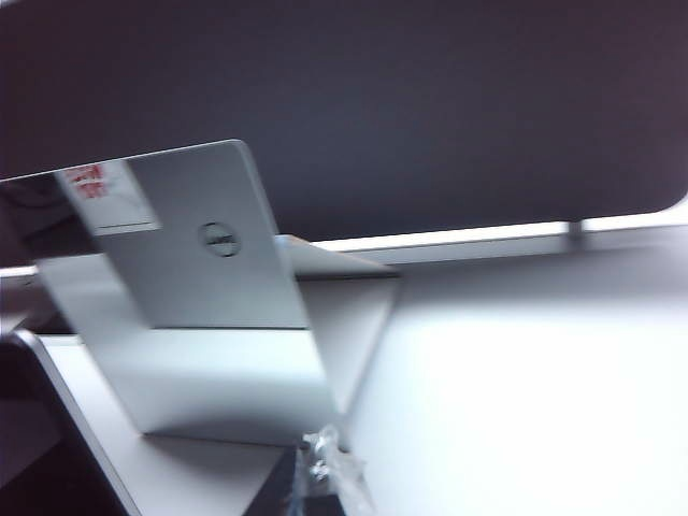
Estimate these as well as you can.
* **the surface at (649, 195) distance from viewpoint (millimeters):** 463
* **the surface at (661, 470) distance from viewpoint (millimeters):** 291
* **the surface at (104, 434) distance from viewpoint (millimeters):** 433
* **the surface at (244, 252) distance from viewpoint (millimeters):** 285
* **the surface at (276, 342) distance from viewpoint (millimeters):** 313
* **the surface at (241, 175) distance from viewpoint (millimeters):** 261
